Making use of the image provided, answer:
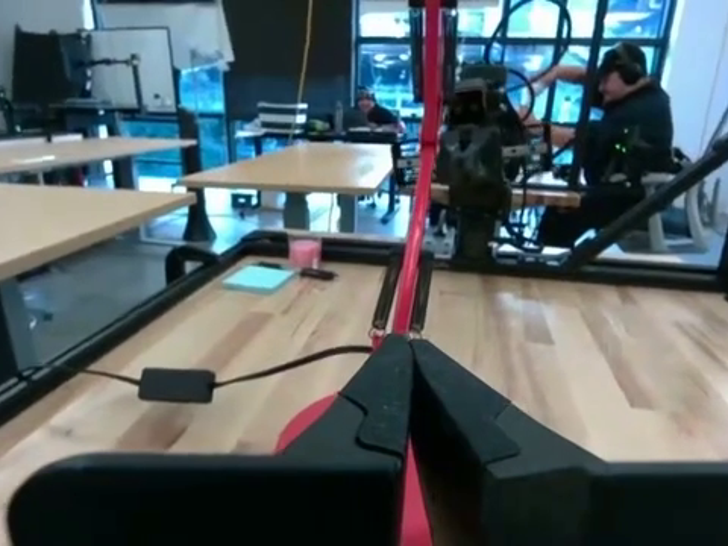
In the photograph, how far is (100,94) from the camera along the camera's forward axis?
3658 mm

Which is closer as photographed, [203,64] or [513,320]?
[513,320]

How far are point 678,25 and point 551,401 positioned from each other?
426.5 centimetres

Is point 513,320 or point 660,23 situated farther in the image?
point 660,23

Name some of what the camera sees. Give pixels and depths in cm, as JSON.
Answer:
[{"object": "person", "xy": [627, 123], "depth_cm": 245.1}]

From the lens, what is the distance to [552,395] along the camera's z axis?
0.502 metres

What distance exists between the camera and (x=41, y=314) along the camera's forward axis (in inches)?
88.94

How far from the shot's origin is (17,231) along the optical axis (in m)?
1.124

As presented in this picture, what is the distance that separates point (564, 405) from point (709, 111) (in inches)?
163.57

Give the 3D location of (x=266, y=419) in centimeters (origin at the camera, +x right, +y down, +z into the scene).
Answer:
(-9.0, 13.6, 45.2)

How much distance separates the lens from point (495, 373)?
1.770 ft

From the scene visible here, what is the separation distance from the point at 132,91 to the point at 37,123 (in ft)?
2.507

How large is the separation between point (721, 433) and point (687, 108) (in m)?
4.105

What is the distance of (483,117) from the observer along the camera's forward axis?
564 mm

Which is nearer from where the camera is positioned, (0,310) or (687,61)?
(0,310)

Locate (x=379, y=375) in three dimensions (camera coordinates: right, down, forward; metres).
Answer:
(0.003, 0.018, 0.084)

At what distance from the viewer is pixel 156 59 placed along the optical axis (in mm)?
3564

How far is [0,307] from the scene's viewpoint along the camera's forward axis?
1248mm
